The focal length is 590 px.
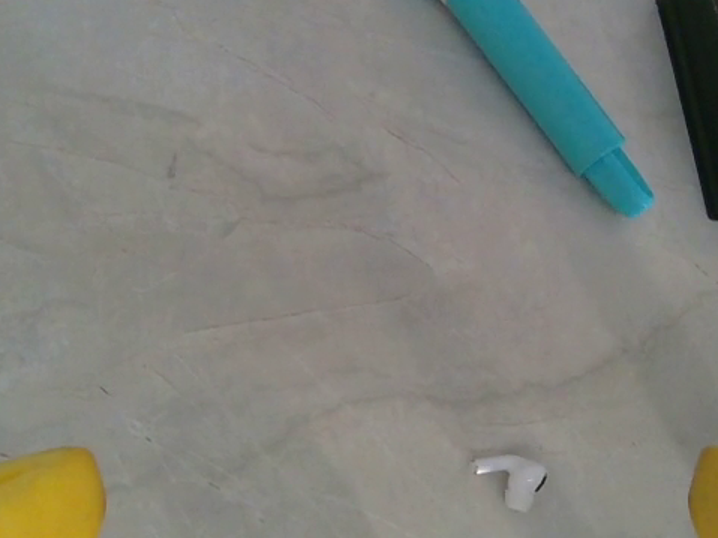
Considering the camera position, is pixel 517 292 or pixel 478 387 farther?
pixel 517 292

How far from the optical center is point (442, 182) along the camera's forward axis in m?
0.315

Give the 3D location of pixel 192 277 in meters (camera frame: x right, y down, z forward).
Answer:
(-0.075, 0.004, 0.272)

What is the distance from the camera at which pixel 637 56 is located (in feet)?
1.241

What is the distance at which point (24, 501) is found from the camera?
0.260 feet

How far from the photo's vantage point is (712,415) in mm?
289

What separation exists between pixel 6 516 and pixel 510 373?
23.7 centimetres

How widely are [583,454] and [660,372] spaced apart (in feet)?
0.210

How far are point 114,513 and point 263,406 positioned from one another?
68 mm

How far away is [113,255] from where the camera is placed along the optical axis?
0.270 m

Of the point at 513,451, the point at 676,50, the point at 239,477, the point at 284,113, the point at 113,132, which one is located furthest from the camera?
the point at 676,50

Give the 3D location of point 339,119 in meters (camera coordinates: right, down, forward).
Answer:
(-0.010, -0.081, 0.318)

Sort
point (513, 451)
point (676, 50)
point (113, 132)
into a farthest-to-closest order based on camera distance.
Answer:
1. point (676, 50)
2. point (113, 132)
3. point (513, 451)

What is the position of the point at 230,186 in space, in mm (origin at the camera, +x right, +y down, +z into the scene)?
(-63, -41, 292)

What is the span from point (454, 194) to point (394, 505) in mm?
158

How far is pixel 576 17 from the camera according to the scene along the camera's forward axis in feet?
1.253

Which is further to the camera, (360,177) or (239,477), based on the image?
(360,177)

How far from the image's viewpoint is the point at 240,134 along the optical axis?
0.999ft

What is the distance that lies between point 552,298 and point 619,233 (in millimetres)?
63

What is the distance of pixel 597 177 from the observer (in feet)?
1.027

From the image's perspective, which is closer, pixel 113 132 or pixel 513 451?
pixel 513 451

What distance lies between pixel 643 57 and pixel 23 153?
0.371 meters

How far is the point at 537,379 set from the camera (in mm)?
281
